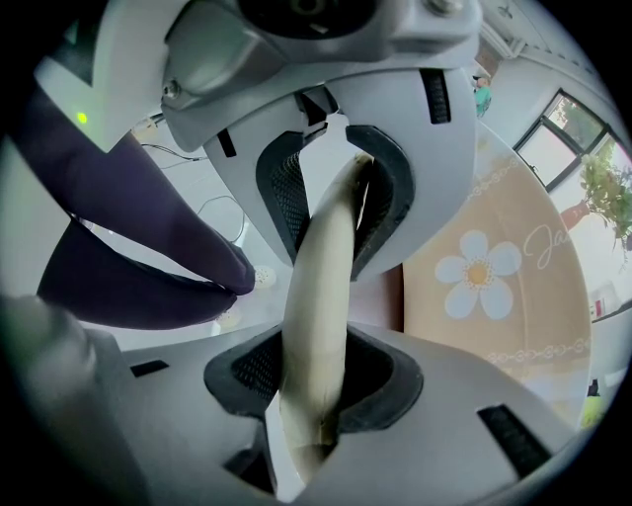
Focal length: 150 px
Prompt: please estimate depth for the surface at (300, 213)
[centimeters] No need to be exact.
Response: 11 cm

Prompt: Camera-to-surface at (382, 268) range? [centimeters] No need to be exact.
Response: 11 cm

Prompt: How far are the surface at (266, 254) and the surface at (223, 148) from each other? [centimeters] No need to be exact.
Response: 70 cm

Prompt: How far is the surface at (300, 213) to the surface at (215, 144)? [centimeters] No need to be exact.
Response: 7 cm

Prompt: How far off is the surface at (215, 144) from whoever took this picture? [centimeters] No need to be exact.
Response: 6 cm

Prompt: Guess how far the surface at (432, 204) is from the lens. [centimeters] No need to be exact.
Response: 7 cm

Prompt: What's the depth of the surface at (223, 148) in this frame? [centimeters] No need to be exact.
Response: 7 cm

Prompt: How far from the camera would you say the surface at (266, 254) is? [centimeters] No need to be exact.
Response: 73 cm

